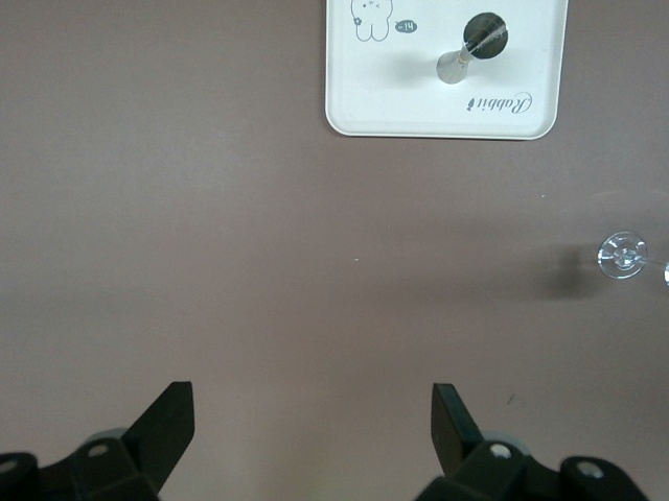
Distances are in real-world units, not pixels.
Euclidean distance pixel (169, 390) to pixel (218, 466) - 57.1cm
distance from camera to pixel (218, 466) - 62.5cm
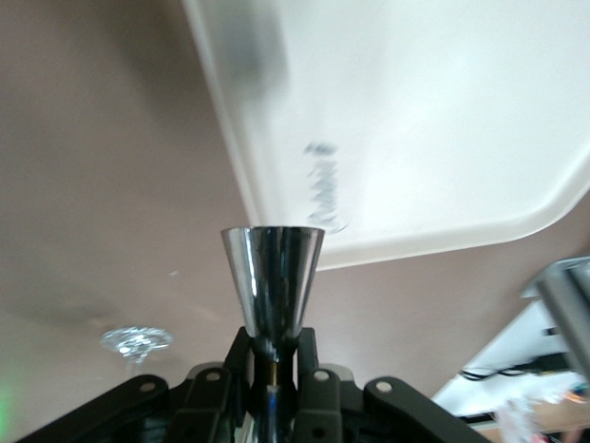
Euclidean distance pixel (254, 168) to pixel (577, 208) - 25.2cm
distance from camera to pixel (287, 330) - 13.0cm
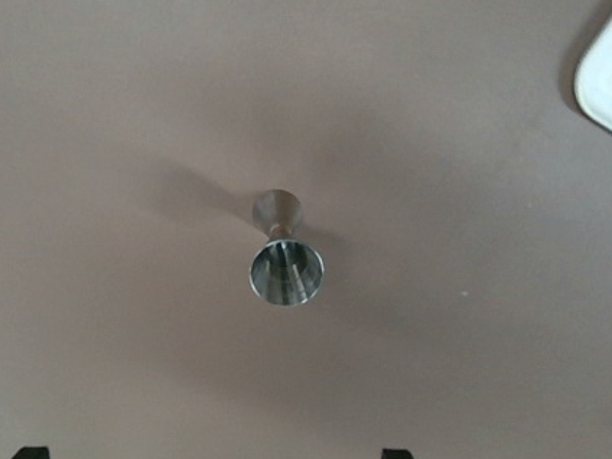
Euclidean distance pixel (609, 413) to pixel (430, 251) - 27.1cm
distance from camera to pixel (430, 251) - 49.1cm
